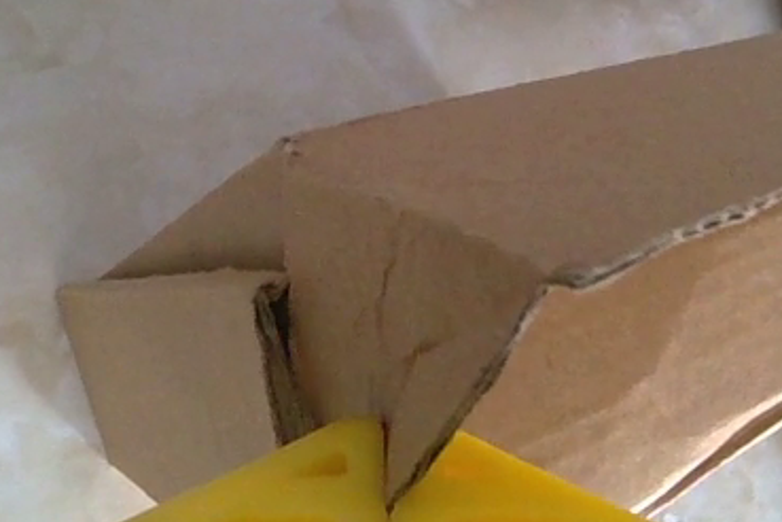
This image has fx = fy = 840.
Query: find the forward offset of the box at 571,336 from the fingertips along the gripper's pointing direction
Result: Approximately 2.9 cm.
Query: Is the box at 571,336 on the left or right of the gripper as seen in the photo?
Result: Right.
